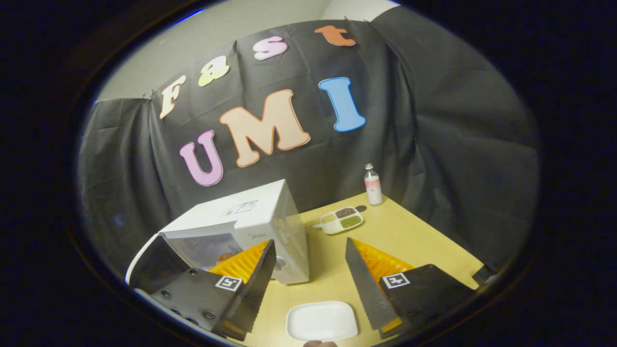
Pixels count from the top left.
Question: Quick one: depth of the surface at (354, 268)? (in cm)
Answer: 10.6

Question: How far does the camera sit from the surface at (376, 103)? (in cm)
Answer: 58.4

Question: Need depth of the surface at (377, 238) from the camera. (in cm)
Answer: 41.1

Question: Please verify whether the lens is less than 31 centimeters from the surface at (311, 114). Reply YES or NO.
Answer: NO

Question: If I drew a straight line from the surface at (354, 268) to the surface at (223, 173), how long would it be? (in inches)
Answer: 29.6

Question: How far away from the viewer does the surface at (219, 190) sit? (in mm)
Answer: 705

